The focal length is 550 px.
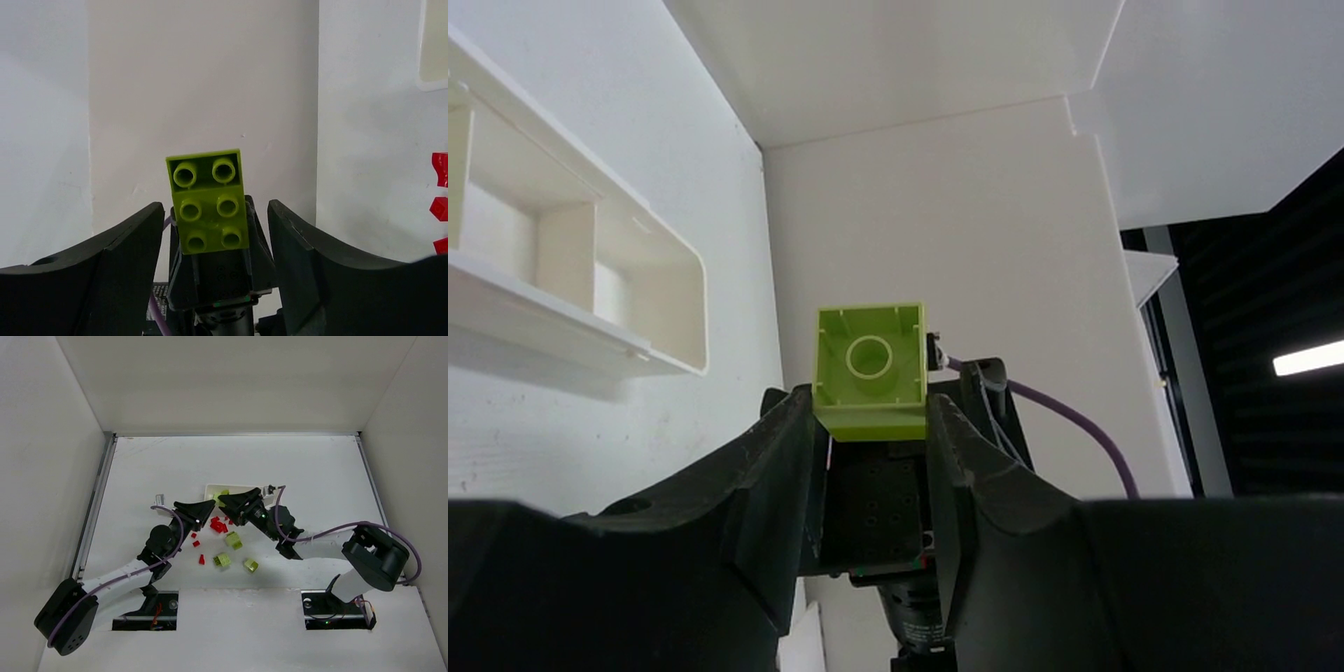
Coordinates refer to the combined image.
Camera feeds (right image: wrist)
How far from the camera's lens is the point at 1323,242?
2.611m

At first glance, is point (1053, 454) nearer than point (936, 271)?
Yes

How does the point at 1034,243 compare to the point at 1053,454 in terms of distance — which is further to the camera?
the point at 1034,243

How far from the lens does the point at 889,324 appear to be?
0.165 m

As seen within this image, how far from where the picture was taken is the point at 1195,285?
3529 millimetres

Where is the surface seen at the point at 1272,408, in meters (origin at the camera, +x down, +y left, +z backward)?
(0.364, -2.113, -3.069)

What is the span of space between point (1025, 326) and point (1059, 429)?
0.522 ft

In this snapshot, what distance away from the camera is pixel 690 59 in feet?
2.074

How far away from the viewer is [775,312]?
32.34 inches

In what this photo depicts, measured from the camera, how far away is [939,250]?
33.94 inches

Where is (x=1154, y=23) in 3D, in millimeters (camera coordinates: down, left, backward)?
(-450, -358, -760)

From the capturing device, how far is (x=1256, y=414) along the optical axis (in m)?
3.197

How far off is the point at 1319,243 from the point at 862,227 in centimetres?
275.0

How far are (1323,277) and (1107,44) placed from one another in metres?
2.552

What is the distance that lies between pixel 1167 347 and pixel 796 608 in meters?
3.401

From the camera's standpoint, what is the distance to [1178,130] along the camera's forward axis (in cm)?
102.7

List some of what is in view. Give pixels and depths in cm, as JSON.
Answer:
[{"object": "lime green lego", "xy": [869, 358], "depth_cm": 16.3}]

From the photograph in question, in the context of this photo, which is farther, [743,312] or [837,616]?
[837,616]
